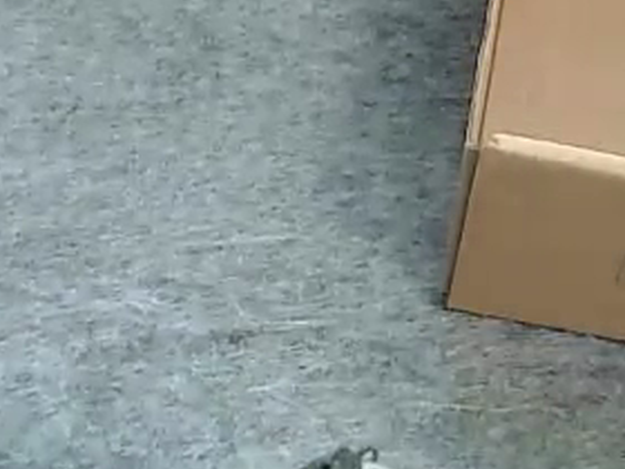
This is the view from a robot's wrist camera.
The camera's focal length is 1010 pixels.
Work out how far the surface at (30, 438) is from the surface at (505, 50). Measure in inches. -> 6.2
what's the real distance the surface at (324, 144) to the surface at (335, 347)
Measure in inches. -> 2.4
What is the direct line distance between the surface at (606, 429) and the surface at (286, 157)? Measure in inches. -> 4.0
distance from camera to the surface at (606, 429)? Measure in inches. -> 7.9
